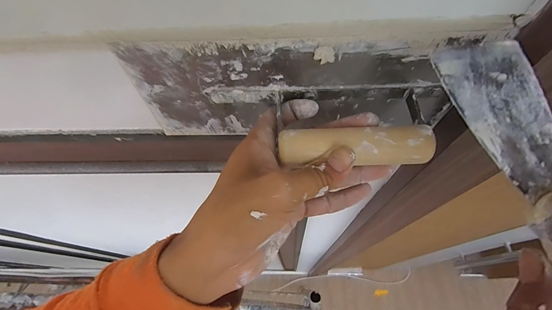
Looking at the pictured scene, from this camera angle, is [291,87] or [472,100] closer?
[472,100]

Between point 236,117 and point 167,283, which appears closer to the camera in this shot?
point 167,283

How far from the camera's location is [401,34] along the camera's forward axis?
0.579ft

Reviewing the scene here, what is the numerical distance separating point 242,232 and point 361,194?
10.2 centimetres

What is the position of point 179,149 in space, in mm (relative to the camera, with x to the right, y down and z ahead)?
(-113, -7, 322)

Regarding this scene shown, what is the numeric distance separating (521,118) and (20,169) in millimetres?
526

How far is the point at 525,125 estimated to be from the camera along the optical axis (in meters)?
0.140

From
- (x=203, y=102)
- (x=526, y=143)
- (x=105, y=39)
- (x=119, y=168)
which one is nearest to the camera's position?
(x=526, y=143)

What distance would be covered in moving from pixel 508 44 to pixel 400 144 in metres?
0.079

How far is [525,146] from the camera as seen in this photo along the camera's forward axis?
136 millimetres

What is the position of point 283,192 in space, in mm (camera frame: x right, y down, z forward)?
(4, 21, 152)

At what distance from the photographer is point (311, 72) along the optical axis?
20.5cm

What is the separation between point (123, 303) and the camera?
0.541 ft

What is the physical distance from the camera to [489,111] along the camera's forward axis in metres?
0.139

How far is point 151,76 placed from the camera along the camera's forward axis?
211 mm

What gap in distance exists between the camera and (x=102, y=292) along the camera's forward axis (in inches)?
6.74

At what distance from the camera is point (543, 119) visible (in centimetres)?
14.3

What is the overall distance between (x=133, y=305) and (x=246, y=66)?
17.2 centimetres

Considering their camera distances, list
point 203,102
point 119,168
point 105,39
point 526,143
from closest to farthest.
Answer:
point 526,143
point 105,39
point 203,102
point 119,168

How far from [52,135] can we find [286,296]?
235.2 centimetres

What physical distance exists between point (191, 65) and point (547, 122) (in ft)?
0.709

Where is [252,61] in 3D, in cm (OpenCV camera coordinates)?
(-1.7, -6.7, 19.5)

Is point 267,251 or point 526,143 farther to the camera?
point 267,251
